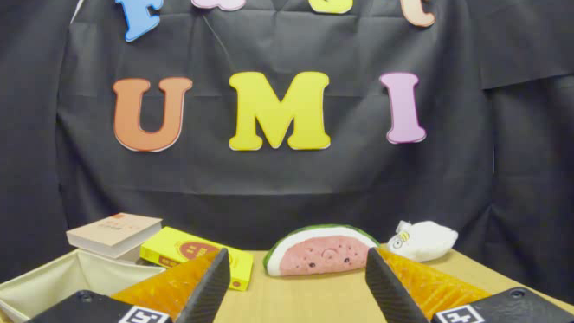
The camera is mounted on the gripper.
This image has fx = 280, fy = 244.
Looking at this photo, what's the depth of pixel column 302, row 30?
95.2 cm or so.
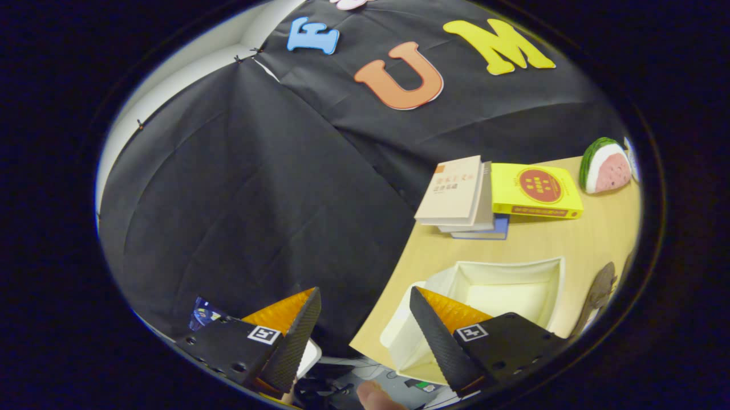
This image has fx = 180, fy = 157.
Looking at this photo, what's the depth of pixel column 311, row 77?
62.8 cm or so.
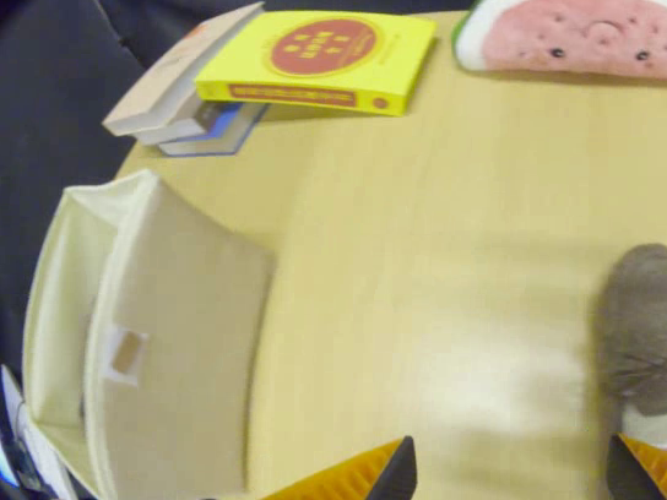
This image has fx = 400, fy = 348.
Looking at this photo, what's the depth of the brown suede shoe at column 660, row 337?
15.6 cm or so.
